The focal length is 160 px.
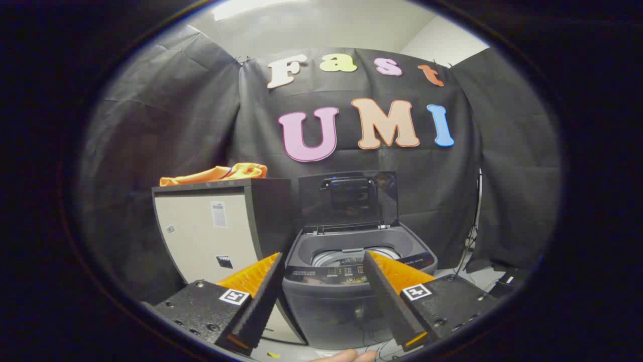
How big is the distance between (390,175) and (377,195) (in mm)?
94

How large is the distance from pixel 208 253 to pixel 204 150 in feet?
1.888

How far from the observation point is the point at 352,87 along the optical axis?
2.324 ft

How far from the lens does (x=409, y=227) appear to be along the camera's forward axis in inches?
30.03

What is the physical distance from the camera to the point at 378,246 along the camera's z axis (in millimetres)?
518

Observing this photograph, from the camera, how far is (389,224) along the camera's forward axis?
1.782ft

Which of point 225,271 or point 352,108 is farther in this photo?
point 352,108

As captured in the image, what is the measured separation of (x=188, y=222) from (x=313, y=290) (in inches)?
12.53

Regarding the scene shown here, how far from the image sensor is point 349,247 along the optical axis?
527 millimetres

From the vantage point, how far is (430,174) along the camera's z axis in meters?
0.732

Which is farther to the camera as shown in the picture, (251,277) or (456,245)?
(456,245)

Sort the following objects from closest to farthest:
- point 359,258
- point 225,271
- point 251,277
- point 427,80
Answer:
point 251,277
point 225,271
point 359,258
point 427,80

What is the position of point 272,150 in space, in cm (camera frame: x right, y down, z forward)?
(-27.7, -21.9, 80.1)

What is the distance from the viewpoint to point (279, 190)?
1.404ft

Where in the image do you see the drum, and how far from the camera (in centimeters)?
(337, 257), 49.3 centimeters

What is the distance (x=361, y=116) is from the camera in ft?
2.354

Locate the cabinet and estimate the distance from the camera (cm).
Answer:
[210, 232], 27.1 cm

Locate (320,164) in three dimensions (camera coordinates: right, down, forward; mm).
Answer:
(-23, -126, 780)

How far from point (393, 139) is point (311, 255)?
26.84 inches

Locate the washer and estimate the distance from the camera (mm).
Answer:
[351,281], 260 mm

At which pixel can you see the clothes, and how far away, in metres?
[217,174], 0.291 metres
